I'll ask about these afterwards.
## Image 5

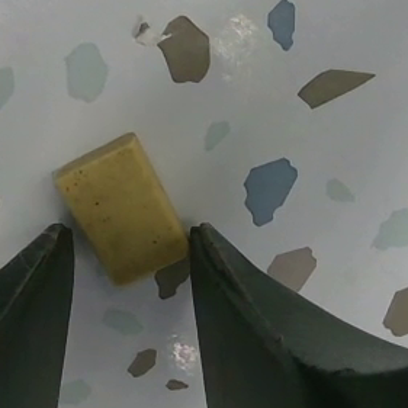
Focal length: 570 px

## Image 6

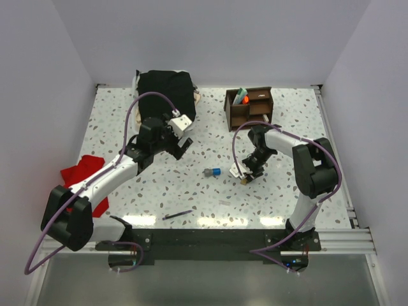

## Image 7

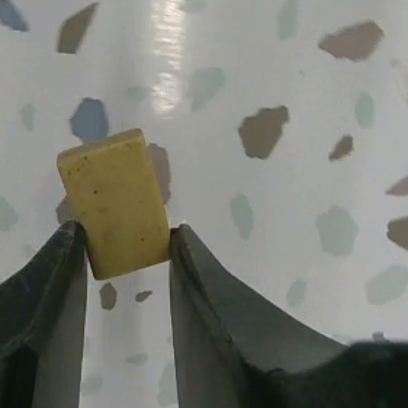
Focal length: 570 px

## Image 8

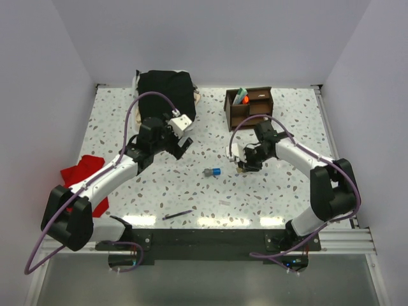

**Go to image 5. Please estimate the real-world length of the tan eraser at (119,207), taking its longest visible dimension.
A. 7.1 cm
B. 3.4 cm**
B

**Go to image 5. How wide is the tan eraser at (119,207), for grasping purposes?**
2.2 cm.

